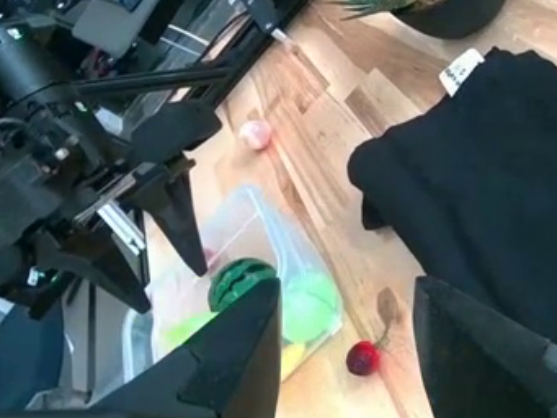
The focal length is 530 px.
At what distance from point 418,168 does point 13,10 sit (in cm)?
27.8

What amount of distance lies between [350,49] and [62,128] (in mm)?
340

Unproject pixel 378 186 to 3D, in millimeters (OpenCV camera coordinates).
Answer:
(73, -16, 385)

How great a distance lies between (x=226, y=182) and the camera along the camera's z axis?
24.19 inches

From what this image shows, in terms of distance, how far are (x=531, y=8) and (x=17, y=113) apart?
0.36m

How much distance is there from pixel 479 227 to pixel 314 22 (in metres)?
0.40

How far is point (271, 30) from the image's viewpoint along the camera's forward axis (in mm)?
674

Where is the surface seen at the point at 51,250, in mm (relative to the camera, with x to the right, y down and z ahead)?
(-138, 25, 330)

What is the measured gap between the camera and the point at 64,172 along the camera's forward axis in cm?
30.3

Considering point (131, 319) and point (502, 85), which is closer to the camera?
point (502, 85)

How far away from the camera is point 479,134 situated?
352 millimetres

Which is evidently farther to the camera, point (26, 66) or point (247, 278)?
point (247, 278)

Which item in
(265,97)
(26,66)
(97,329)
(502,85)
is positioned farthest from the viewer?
(97,329)

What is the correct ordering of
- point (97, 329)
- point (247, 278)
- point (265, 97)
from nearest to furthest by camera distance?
point (247, 278), point (265, 97), point (97, 329)

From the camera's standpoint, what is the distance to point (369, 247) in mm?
403

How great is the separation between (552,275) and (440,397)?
0.23 m

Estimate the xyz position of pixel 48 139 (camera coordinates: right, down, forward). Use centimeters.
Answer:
(-12.4, -3.7, 29.0)

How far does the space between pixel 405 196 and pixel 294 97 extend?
260 millimetres

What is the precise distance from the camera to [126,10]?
1.10 metres

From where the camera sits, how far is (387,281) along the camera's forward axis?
0.38m

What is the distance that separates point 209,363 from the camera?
7.0 cm

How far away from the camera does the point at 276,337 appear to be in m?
0.09

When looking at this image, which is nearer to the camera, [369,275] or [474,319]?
[474,319]
